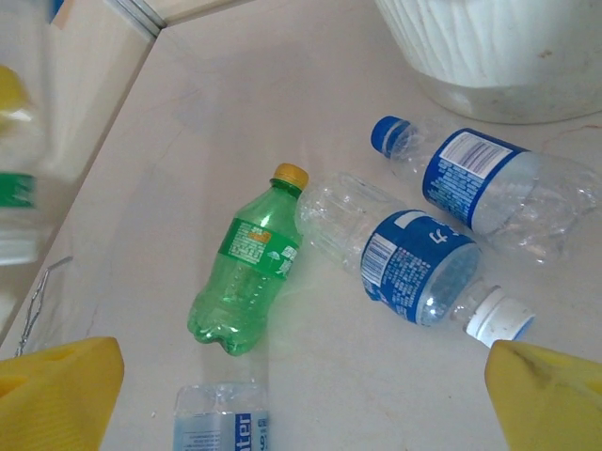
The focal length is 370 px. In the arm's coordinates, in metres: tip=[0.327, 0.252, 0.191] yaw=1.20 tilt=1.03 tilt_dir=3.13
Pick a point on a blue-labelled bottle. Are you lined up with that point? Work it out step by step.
Blue-labelled bottle: pixel (414, 268)
Where the gripper would land if it went straight down: (443, 389)
Gap right in the image ≈ 0.006 m (measured in the arm's xy plane; from this camera angle, the point appears left of the landing spot)
Gap up in the image ≈ 0.059 m
Image right, in the arm's axes = (cos(yaw), sin(yaw)) = (cos(1.20), sin(1.20)) = (0.362, 0.932)
Image up, in the arm's axes = (-sin(yaw), cos(yaw)) = (-0.932, 0.362)
Move = gap right × image right + gap up × image up = 0.006 × (0.362, 0.932) + 0.059 × (-0.932, 0.362) = (-0.053, 0.027) m
New position = tip + move = (0.327, 0.252) + (-0.053, 0.027) = (0.274, 0.279) m
Length of the move = √((-0.053)² + 0.027²) = 0.059 m
Lined up (within 0.02 m)? 0.059 ≥ 0.02, so no
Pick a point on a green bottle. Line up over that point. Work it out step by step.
Green bottle: pixel (245, 263)
Where the gripper would land if it went straight down: (443, 389)
Gap right in the image ≈ -0.120 m
Gap up in the image ≈ 0.088 m
Image right, in the arm's axes = (cos(yaw), sin(yaw)) = (cos(1.20), sin(1.20)) = (0.362, 0.932)
Image up, in the arm's axes = (-sin(yaw), cos(yaw)) = (-0.932, 0.362)
Move = gap right × image right + gap up × image up = -0.120 × (0.362, 0.932) + 0.088 × (-0.932, 0.362) = (-0.125, -0.080) m
New position = tip + move = (0.327, 0.252) + (-0.125, -0.080) = (0.202, 0.172) m
Length of the move = √((-0.125)² + (-0.080)²) = 0.148 m
Lined up before moving (within 0.02 m)? 0.148 ≥ 0.02, so no
